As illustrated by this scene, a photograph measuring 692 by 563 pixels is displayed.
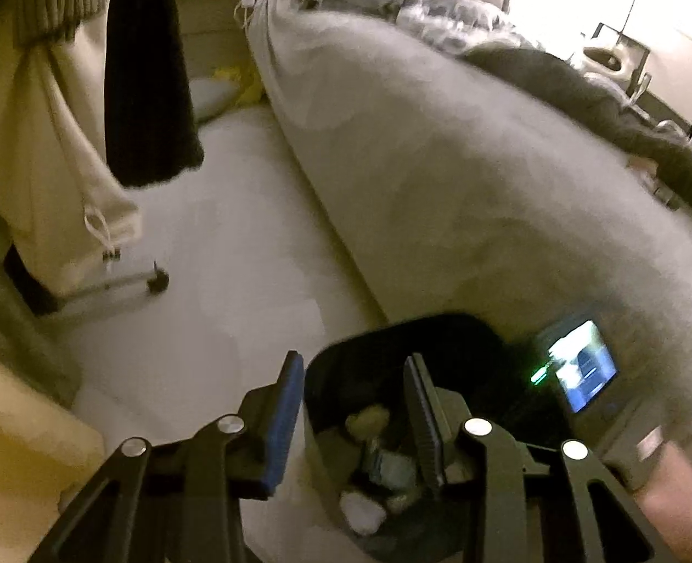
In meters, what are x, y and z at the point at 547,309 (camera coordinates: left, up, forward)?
(-0.186, -0.027, 0.272)

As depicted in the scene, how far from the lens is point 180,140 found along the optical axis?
1.285 feet

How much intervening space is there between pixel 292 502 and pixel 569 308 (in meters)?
0.457

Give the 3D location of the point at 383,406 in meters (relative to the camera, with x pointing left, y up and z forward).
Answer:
(-0.057, -0.193, 0.497)

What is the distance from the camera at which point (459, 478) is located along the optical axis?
0.213ft

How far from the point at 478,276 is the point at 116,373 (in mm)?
609

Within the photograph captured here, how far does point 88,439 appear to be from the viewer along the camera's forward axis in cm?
37.6

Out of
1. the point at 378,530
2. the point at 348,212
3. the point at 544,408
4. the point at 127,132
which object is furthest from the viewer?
the point at 348,212

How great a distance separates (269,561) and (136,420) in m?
0.313

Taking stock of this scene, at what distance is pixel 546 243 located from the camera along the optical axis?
0.272 meters

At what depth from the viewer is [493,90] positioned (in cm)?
44.5

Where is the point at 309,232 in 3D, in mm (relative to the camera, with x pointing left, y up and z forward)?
(86, 116, 783)

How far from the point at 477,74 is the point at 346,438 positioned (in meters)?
0.668

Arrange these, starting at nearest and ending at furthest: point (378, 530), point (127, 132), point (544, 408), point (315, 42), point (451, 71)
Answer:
point (544, 408) → point (127, 132) → point (378, 530) → point (451, 71) → point (315, 42)

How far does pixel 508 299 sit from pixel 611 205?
0.157 meters

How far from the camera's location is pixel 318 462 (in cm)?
46.6

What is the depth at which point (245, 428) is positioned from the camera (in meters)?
0.078

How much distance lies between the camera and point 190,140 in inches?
15.86

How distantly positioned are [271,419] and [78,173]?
323mm

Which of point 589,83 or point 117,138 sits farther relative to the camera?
point 589,83

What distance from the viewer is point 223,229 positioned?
2.476ft

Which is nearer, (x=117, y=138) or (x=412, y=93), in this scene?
(x=117, y=138)

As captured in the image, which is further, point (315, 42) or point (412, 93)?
point (315, 42)
